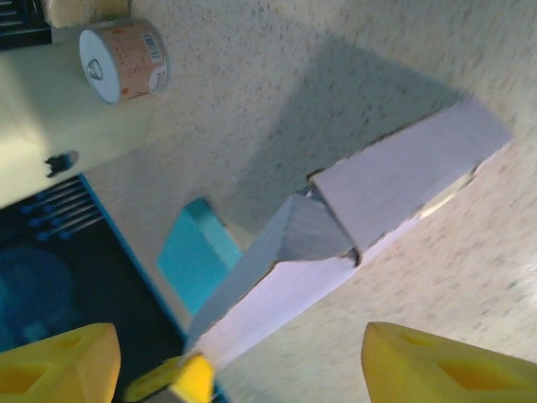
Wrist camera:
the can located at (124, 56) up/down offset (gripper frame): 1.7 in up.
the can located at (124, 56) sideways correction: 4.3 in left.
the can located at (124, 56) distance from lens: 13.9 in.
